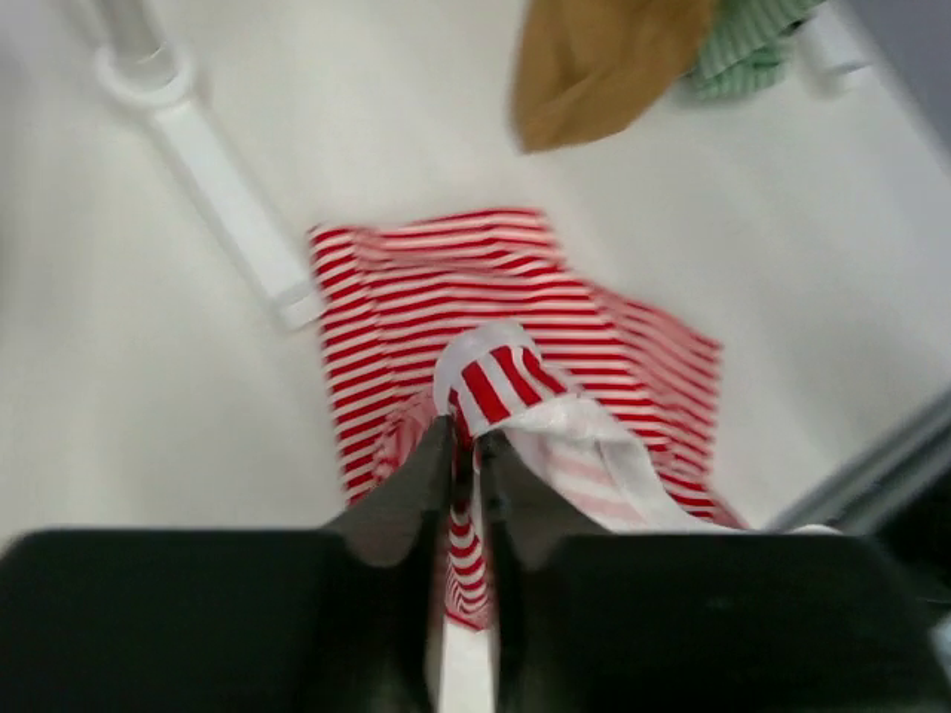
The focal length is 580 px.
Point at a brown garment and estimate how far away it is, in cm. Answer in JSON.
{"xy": [599, 60], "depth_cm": 42.6}
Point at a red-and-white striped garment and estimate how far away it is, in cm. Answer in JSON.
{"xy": [404, 288], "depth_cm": 35.2}
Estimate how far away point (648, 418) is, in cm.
36.8
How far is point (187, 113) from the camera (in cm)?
35.3
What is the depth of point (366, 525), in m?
0.083
